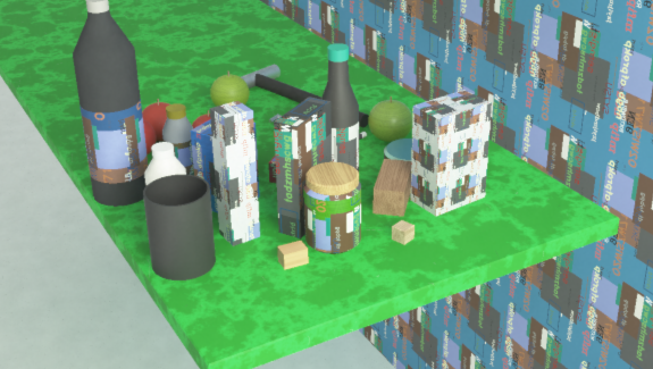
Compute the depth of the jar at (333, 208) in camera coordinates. 1.26 m.
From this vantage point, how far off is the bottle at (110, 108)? 1.35 m.
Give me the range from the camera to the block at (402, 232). 1.31 m.
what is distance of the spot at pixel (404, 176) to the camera 1.41 m.
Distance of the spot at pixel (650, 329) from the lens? 1.59 m.
